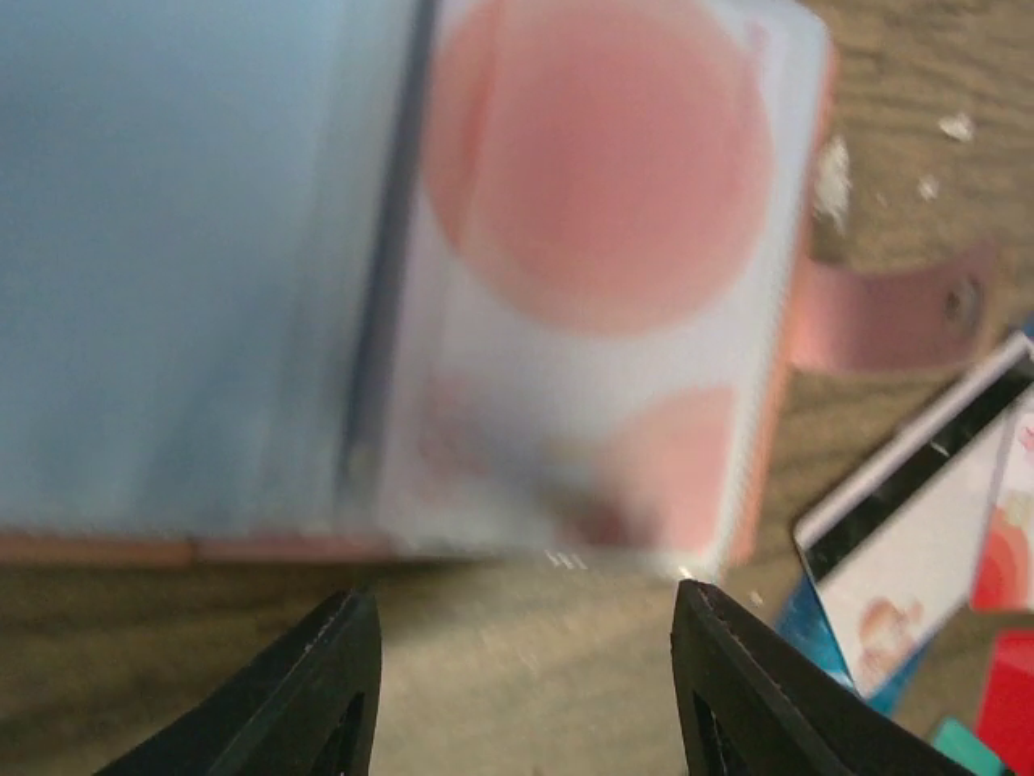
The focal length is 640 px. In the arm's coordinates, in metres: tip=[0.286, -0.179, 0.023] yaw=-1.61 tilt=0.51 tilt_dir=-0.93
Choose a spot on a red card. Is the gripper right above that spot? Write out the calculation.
Red card: at (1007, 718)
Where the gripper would land: (488, 582)
Error right in the image ≈ 0.161 m
Error up in the image ≈ -0.072 m
Image right, in the arm's axes = (cos(yaw), sin(yaw)) = (cos(-1.61), sin(-1.61)) = (-0.039, -0.999)
Image up, in the arm's axes = (-sin(yaw), cos(yaw)) = (0.999, -0.039)
Move = error right · image right + error up · image up = 0.161 · (-0.039, -0.999) + (-0.072) · (0.999, -0.039) = (-0.078, -0.158) m
Goal = tip + move = (0.286, -0.179) + (-0.078, -0.158) = (0.208, -0.337) m
Length of the move = √((-0.078)² + (-0.158)²) = 0.176 m
Lined up (within 0.02 m)? 0.176 ≥ 0.02, so no
